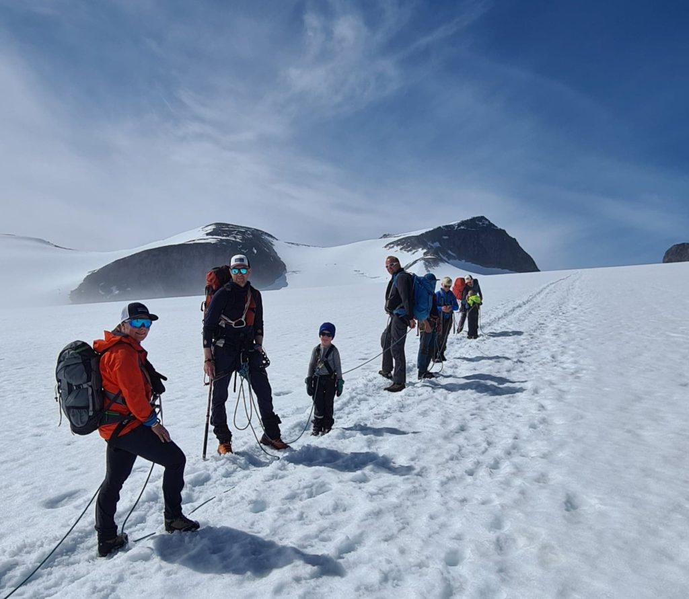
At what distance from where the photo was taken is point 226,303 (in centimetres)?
513

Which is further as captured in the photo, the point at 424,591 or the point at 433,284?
the point at 433,284

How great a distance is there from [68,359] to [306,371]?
25.5ft

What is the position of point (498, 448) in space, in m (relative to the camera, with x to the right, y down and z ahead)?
(1.92, 1.85, 5.08)

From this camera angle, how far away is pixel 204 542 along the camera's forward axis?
11.4 ft

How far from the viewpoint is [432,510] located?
378 centimetres

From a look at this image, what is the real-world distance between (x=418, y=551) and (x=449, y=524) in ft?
1.53

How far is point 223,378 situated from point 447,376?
5375 mm

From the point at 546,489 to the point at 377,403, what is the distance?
3.41 m

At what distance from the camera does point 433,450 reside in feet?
16.8

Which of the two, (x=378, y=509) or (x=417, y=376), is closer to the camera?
(x=378, y=509)

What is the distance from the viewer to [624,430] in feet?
17.8

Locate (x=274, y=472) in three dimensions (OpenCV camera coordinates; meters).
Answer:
(-0.80, 1.98, 4.67)

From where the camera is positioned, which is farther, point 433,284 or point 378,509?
point 433,284

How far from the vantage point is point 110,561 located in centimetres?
331

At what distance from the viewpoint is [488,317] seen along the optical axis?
774 inches

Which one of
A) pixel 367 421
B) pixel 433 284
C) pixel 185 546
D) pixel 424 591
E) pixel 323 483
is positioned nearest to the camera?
pixel 424 591

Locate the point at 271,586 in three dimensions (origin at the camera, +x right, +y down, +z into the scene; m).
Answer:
(-0.52, 2.06, 2.93)

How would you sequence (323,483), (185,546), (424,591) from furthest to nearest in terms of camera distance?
(323,483) > (185,546) > (424,591)

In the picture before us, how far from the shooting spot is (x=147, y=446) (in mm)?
3367

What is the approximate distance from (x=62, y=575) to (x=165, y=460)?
1094 mm

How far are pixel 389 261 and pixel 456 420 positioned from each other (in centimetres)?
312

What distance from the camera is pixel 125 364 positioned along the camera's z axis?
3207mm
